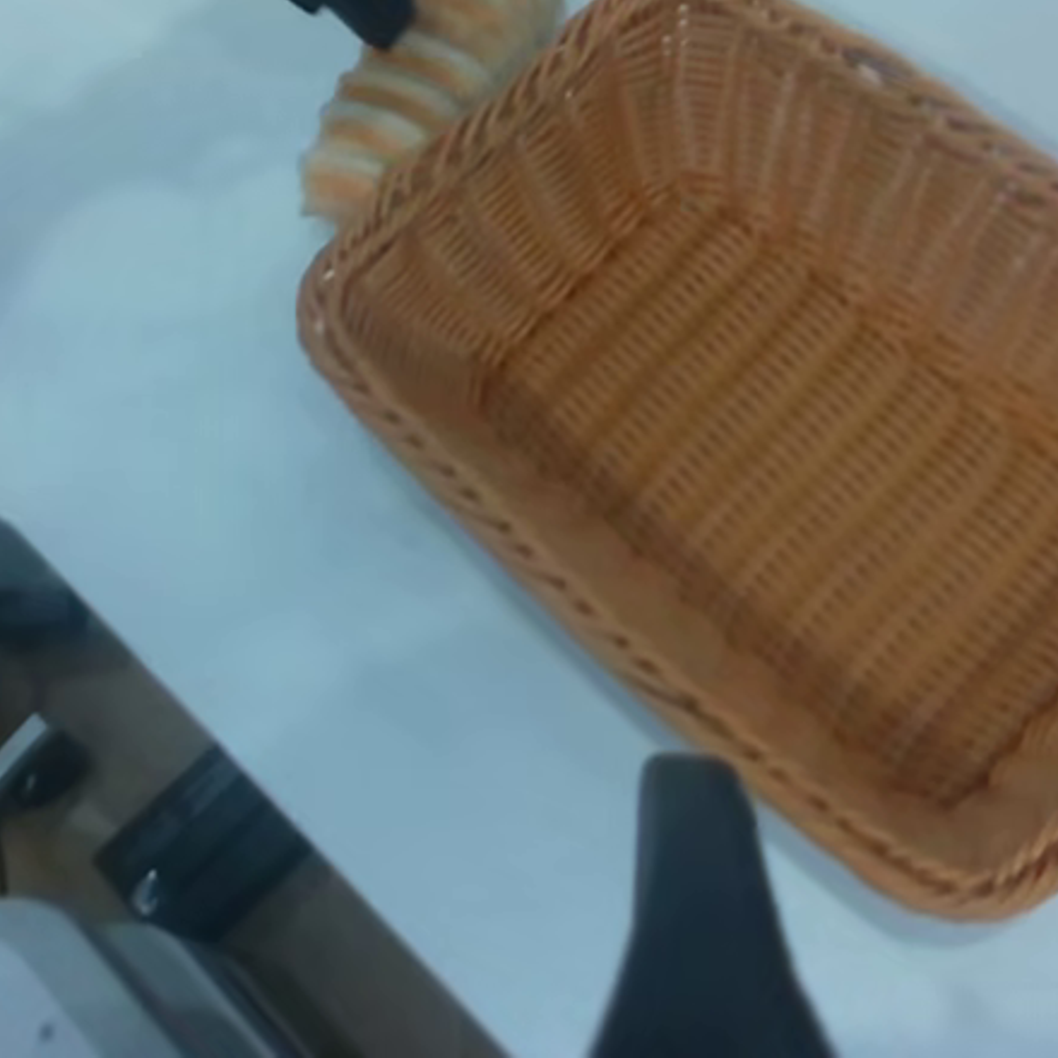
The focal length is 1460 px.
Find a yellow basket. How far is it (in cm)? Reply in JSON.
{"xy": [405, 364], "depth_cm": 50.2}
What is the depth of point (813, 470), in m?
0.499
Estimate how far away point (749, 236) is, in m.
0.537
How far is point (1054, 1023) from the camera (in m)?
0.442
